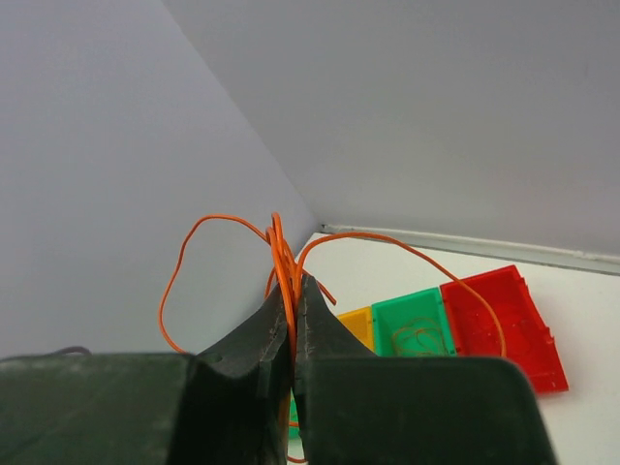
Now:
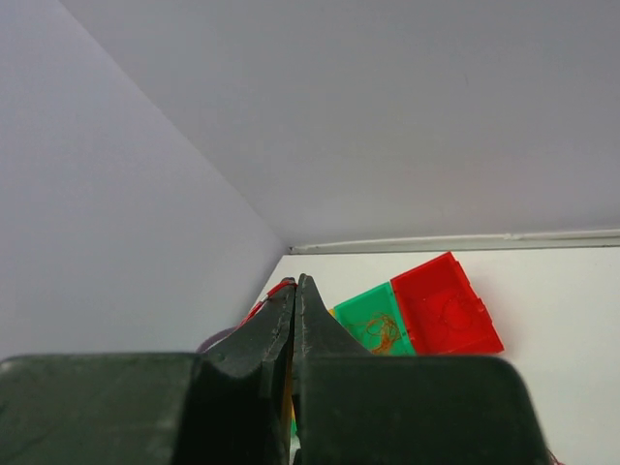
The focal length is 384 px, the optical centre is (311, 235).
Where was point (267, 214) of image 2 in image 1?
[304, 187]
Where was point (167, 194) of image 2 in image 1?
[200, 154]
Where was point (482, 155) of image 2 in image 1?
[579, 161]
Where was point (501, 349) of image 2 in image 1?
[565, 388]
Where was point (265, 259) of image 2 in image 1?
[296, 234]
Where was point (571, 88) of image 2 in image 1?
out of view
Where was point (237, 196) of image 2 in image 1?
[275, 164]
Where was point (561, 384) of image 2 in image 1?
out of view
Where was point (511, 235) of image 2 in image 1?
[585, 254]
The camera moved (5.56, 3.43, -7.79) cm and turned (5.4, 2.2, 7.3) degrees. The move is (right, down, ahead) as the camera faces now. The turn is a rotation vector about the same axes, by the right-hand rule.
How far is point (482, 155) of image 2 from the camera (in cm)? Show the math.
In image 1: (579, 161)
Lens distortion: small
With the camera's turn undone = (579, 161) rotated by (-5.4, -2.2, -7.3) degrees = (545, 168)
Disparity in x = 545 - 482 = 63 px
Pixels from centre = 545 - 311 = 234 px
Depth = (focal length * move right - pixels from centre * move ahead) / disparity = (384 * 5.56 - 234 * (-7.79)) / 63 = (2135.04 - (-1822.86)) / 63 = 3957.9 / 63 = 62.8 cm
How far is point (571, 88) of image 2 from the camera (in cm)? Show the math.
In image 1: out of view, so can't triangulate
Depth ≈ 48.8 cm
